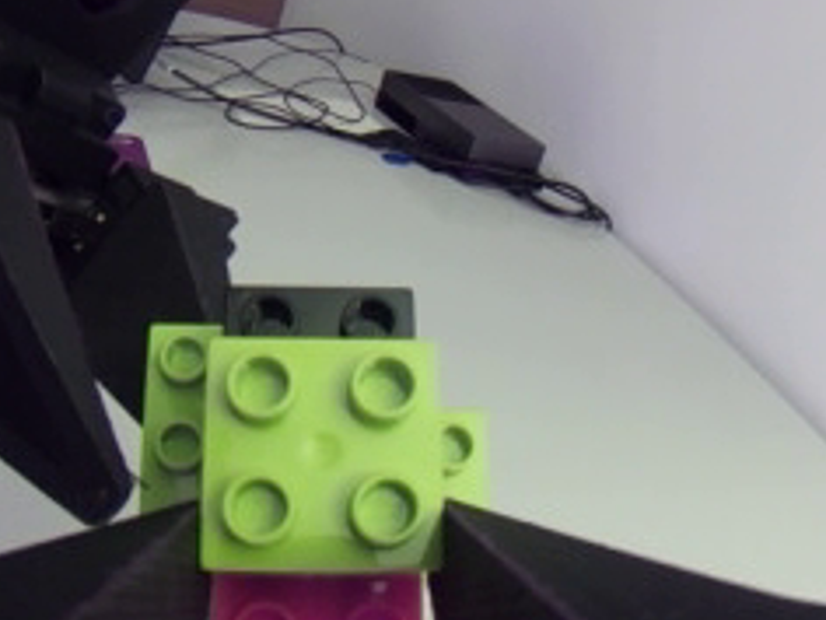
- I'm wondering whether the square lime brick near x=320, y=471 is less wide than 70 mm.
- Yes
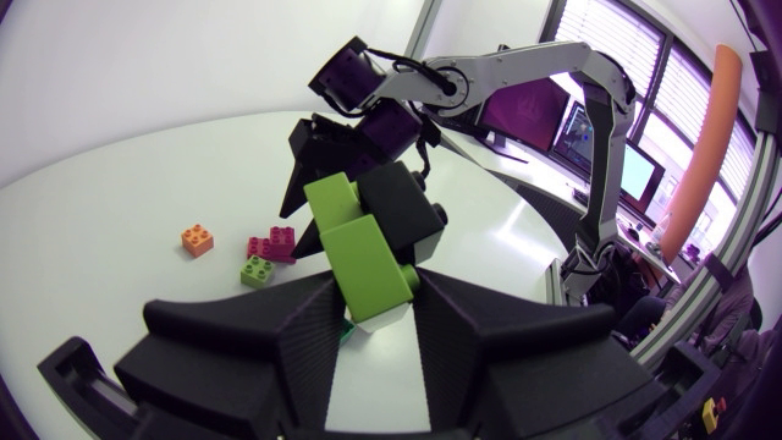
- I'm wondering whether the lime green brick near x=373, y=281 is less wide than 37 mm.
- Yes
